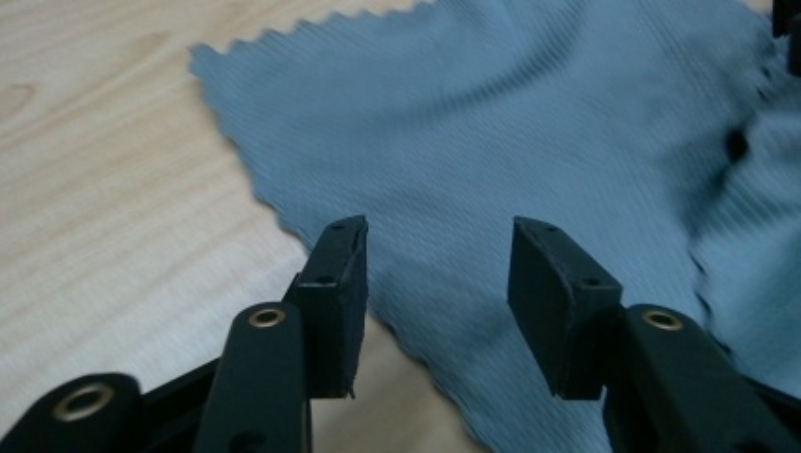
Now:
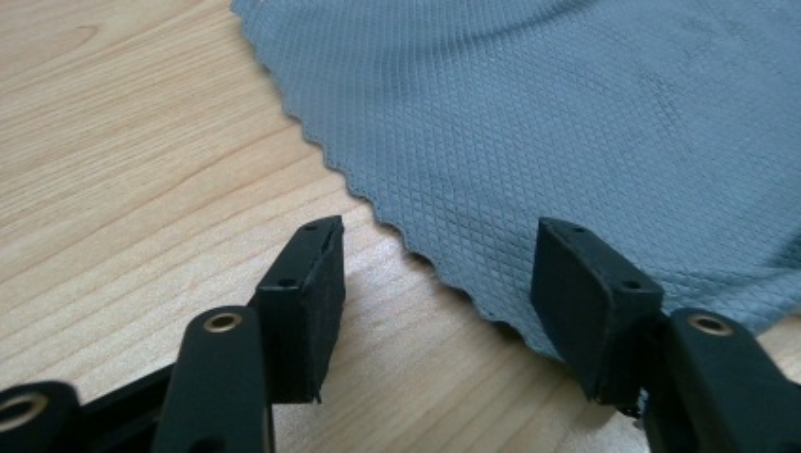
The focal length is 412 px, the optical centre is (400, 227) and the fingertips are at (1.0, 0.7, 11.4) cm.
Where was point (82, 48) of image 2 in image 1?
[18, 116]
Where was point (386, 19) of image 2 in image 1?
[358, 74]
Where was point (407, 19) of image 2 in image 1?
[379, 74]
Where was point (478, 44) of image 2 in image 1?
[455, 107]
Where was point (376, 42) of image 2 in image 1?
[348, 101]
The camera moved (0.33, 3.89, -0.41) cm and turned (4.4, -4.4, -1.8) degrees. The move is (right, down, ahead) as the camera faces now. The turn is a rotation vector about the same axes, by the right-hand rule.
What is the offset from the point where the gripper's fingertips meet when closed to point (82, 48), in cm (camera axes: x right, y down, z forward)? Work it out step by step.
Match in image 1: (18, 116)
Lens distortion: small
Corrected for the turn = (18, 116) rotated by (-4.4, 4.4, 1.8) degrees = (82, 145)
Shift in y = 145 - 48 = 97 px
Pixels from centre = 145 - 227 = -82 px
Depth = (focal length * move down - pixels from centre * move ahead) / shift = (412 * 3.89 - (-82) * (-0.41)) / 97 = (1602.68 - 33.62) / 97 = 1569.06 / 97 = 16.2 cm
Right of the camera: about -12.7 cm
Down from the camera: about -7.1 cm
Offset = (right, down, depth) - fingertips = (-12.7, -7.1, 16.2) - (1.0, 0.7, 11.4) = (-13.7, -7.8, 4.8) cm
Between the fingers? no
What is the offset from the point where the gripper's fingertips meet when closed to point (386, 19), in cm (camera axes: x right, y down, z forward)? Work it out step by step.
Match in image 1: (358, 74)
Lens distortion: small
Corrected for the turn = (358, 74) rotated by (-4.4, 4.4, 1.8) degrees = (395, 109)
Shift in y = 109 - 19 = 90 px
Pixels from centre = 109 - 227 = -118 px
Depth = (focal length * move down - pixels from centre * move ahead) / shift = (412 * 3.89 - (-118) * (-0.41)) / 90 = (1602.68 - 48.38) / 90 = 1554.3 / 90 = 17.3 cm
Right of the camera = (x - centre x) * depth / focal length = (386 - 400) * 17.3 / 412 = -0.6 cm
Down from the camera = (y - centre y) * depth / focal length = (19 - 227) * 17.3 / 412 = -8.7 cm
Offset = (right, down, depth) - fingertips = (-0.6, -8.7, 17.3) - (1.0, 0.7, 11.4) = (-1.6, -9.4, 5.9) cm
Between the fingers? no
